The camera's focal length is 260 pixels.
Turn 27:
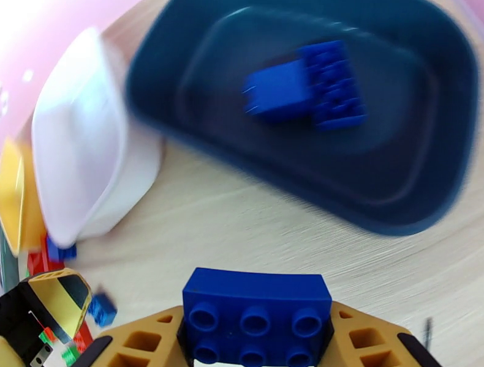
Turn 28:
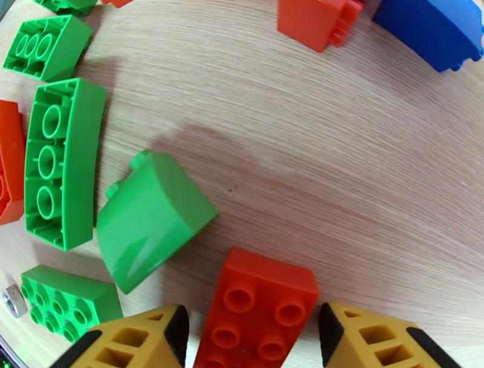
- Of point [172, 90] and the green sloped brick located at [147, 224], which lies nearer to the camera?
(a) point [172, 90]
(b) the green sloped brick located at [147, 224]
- (b) the green sloped brick located at [147, 224]
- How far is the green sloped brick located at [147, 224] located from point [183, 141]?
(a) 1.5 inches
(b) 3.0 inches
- (a) 1.5 inches
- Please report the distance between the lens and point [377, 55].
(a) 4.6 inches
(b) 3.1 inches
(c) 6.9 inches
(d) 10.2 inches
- (b) 3.1 inches
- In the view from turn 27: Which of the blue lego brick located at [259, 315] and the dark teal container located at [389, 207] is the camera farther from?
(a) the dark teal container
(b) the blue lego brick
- (a) the dark teal container
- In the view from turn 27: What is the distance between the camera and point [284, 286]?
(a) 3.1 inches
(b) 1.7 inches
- (a) 3.1 inches
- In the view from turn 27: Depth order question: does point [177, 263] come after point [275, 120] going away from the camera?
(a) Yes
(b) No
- (a) Yes
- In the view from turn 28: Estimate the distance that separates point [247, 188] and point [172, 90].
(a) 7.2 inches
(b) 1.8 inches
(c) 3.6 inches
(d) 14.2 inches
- (b) 1.8 inches
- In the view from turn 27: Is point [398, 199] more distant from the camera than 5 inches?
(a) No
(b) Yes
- (b) Yes
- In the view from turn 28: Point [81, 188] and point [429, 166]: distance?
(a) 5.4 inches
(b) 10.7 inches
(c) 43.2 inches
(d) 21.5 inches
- (a) 5.4 inches
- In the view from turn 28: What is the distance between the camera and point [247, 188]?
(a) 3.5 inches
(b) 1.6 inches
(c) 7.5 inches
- (a) 3.5 inches
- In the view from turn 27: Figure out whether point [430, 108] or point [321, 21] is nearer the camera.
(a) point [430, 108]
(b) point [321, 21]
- (a) point [430, 108]
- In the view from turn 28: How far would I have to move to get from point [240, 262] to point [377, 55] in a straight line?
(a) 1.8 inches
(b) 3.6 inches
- (b) 3.6 inches
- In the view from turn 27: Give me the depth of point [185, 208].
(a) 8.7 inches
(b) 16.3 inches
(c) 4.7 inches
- (a) 8.7 inches
